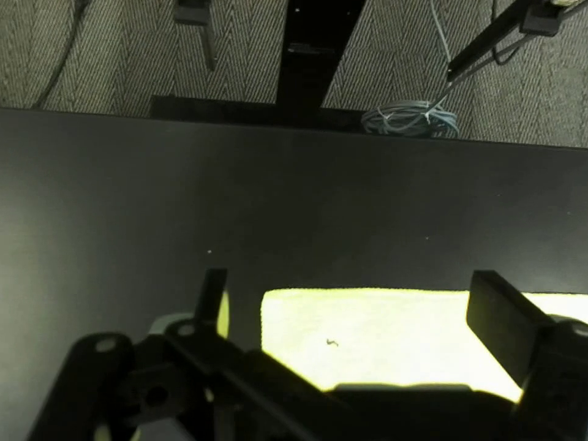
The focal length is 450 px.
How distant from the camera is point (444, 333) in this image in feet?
1.006

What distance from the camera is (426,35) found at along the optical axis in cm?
109.3

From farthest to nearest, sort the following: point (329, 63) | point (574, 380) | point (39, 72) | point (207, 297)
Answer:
1. point (39, 72)
2. point (329, 63)
3. point (207, 297)
4. point (574, 380)

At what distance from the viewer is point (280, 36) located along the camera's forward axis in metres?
1.094

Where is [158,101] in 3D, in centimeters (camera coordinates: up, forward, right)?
(27.8, 103.2, -31.6)

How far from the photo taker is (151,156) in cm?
30.0

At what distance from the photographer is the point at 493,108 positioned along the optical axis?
1.111 m

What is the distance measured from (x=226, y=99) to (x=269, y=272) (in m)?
0.854

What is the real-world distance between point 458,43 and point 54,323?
108.9 cm

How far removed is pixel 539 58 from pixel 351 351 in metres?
1.095

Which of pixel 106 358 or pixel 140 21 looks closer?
pixel 106 358

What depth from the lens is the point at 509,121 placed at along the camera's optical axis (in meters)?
1.115

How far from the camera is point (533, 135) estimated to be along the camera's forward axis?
1.119 m

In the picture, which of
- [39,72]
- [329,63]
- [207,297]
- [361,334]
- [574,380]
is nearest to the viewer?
[574,380]

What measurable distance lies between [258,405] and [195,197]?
0.232 m

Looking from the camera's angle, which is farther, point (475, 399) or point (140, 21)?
point (140, 21)

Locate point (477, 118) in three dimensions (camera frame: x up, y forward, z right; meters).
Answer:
(0.244, 1.109, 0.437)

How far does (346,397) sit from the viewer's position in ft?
0.296

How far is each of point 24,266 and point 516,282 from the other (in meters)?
0.330

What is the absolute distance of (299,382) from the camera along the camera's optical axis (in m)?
0.089

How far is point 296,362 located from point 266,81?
0.898 meters

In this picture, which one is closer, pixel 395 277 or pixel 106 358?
pixel 106 358

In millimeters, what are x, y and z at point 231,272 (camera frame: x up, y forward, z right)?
(-35, 300, -42)
